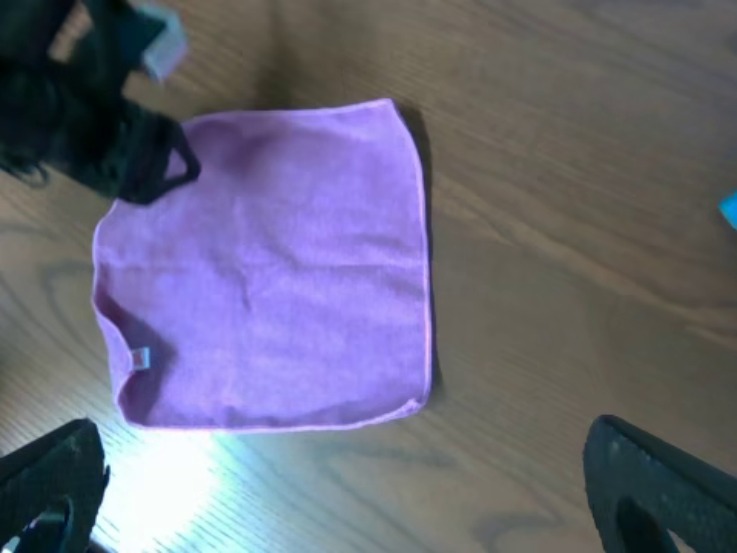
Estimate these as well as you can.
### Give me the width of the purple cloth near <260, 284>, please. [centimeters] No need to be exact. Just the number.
30

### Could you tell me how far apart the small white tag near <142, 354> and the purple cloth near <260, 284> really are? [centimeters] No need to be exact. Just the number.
12

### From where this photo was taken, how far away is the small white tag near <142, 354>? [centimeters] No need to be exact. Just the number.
44

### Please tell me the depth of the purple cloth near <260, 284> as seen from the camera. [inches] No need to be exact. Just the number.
17

